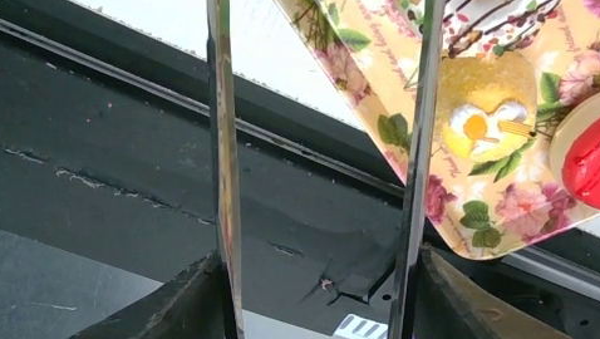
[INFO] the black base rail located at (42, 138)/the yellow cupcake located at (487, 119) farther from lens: black base rail
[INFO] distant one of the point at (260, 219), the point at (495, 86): point at (260, 219)
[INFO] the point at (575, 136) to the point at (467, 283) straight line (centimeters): 17.7
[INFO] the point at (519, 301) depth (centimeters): 34.7
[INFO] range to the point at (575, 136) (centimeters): 25.6
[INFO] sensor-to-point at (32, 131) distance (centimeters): 30.1
